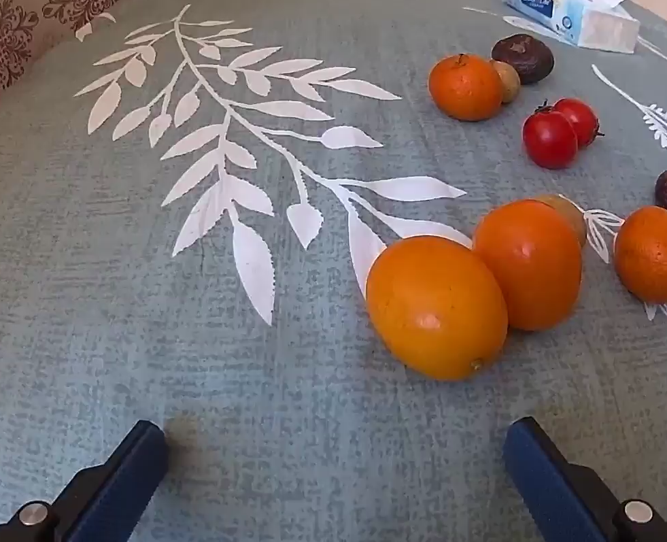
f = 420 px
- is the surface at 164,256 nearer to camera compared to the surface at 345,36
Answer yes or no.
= Yes.
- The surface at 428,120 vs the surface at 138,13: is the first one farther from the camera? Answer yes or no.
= No.
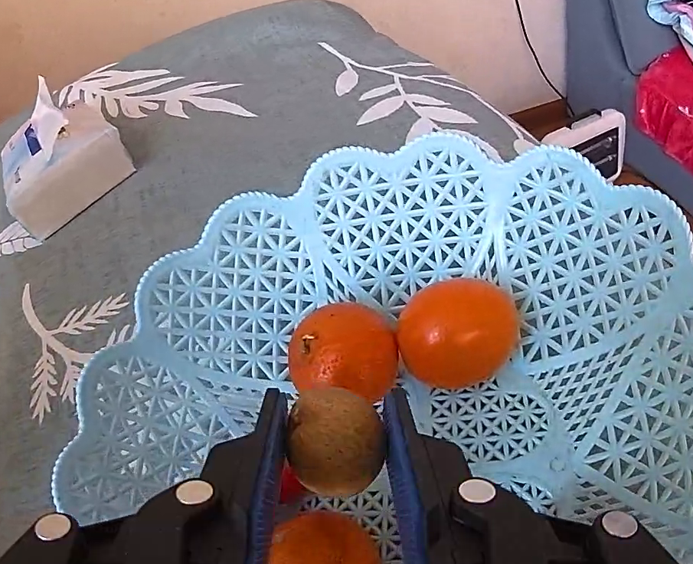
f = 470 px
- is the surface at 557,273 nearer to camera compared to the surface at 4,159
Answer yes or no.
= Yes.
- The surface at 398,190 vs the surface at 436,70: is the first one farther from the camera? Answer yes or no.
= No.
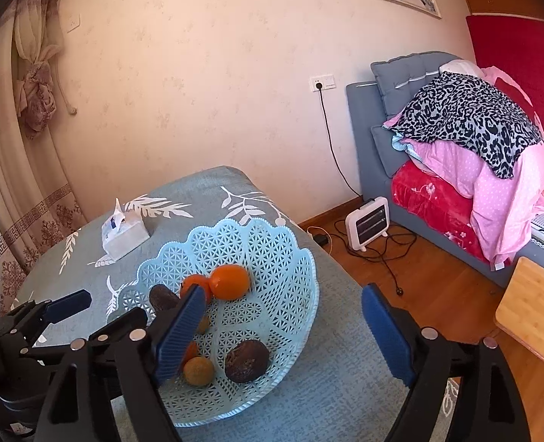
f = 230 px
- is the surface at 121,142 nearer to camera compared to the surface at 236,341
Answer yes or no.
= No.
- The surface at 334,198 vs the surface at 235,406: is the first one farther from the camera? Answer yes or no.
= Yes.
